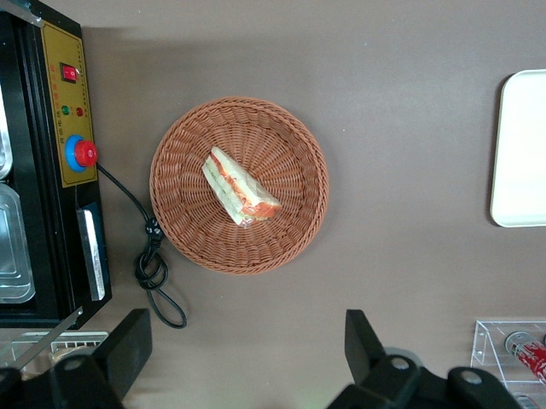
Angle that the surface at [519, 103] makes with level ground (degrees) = 1
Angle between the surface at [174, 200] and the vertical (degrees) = 33
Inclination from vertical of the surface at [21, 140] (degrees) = 84
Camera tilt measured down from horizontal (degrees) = 79
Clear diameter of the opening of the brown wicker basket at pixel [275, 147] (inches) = 10.7
